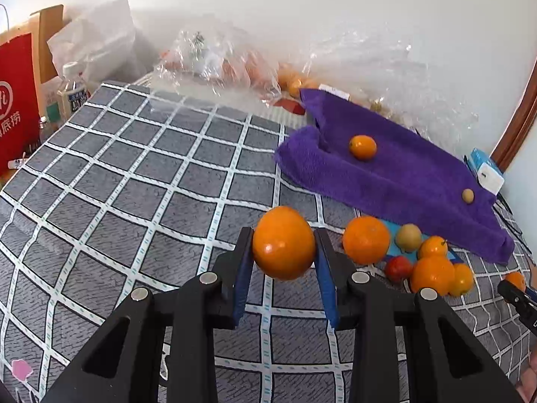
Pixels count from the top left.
- the grey checked cloth at pixel (144, 200) observed depth: 0.150 metres.
- range the smooth orange at pixel (283, 253) to the red fruit at pixel (398, 269): 0.117 metres.
- deeper object, the red fruit at pixel (398, 269) vs the small tan fruit at pixel (467, 196): The small tan fruit.
- the smooth orange at pixel (283, 253) grasp width: 0.033 metres.
